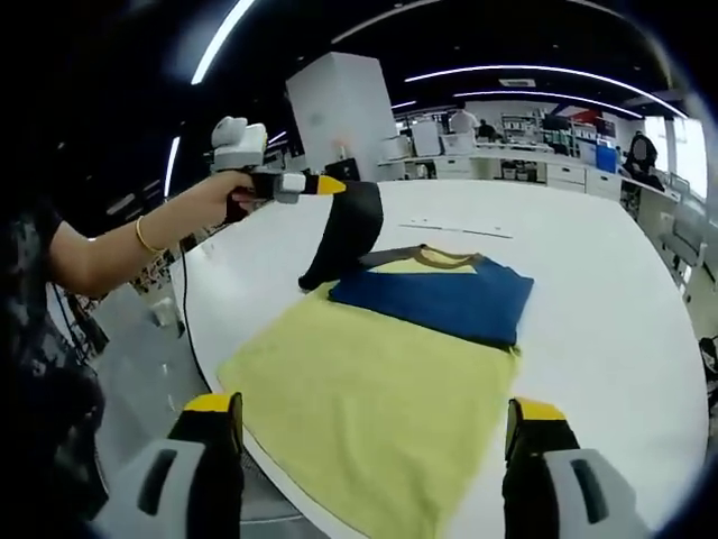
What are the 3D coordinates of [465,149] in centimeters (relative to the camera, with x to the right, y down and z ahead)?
(96.6, -143.2, 198.2)

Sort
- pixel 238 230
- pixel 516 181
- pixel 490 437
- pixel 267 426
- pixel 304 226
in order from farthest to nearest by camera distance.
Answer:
pixel 516 181, pixel 238 230, pixel 304 226, pixel 267 426, pixel 490 437

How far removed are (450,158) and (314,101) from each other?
6.597 ft

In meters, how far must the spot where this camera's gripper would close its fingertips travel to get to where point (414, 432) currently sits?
0.10

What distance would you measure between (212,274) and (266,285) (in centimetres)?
37.9

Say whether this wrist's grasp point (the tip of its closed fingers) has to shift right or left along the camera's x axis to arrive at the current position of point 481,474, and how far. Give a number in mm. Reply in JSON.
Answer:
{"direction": "right", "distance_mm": 82}

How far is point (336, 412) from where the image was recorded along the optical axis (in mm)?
225

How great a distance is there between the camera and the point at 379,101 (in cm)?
262.2

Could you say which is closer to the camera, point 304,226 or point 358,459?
point 358,459

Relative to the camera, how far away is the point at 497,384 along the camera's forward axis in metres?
0.20

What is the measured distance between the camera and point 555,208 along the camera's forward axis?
1.746 feet

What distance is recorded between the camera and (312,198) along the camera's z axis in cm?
141.0

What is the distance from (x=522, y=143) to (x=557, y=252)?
563.7cm

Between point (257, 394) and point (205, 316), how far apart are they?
13.08 inches

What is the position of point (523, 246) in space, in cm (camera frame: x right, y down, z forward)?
(30.9, -8.8, 40.3)

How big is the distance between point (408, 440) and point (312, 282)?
1.119 ft

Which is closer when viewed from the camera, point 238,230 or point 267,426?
point 267,426

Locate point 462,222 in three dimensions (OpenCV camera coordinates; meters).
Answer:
(0.233, -0.170, 0.552)

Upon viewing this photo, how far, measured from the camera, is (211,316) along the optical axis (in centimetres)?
46.4

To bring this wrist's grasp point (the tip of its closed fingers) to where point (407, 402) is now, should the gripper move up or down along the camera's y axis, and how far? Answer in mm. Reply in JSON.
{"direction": "down", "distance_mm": 58}

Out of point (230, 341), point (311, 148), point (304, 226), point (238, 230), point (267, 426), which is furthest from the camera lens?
point (311, 148)

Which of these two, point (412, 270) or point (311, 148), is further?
point (311, 148)

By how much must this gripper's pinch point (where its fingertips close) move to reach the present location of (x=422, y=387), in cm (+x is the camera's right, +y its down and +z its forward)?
(4.3, 4.7, 10.1)

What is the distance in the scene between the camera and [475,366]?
0.757 ft

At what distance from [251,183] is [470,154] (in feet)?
7.99

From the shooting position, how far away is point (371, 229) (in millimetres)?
363

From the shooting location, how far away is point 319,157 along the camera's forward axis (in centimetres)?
286.5
